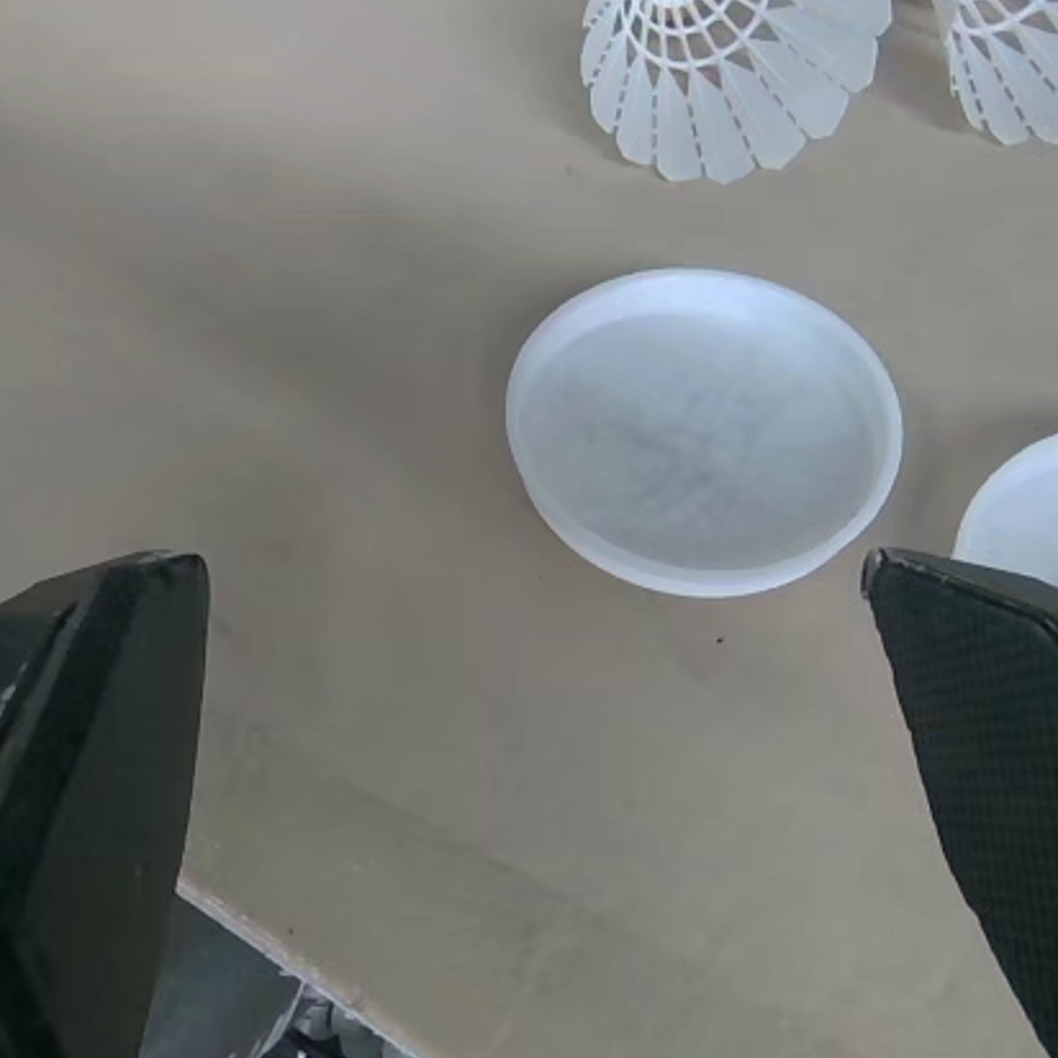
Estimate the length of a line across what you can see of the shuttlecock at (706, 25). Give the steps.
Physical span ≈ 6.7 cm
Endpoints: (586, 25), (887, 25)
Apparent span = 887 - 586 = 301 px
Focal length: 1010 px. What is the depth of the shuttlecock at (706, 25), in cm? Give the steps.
Distance = focal length * physical span / apparent span = 1010 * 6.7 / 301 = 22.5 cm
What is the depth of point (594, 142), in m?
0.217
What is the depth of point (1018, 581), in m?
0.082
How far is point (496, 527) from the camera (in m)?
0.166
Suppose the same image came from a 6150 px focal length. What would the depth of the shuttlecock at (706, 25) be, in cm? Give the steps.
Distance = focal length * physical span / apparent span = 6150 * 6.7 / 301 = 136.9 cm
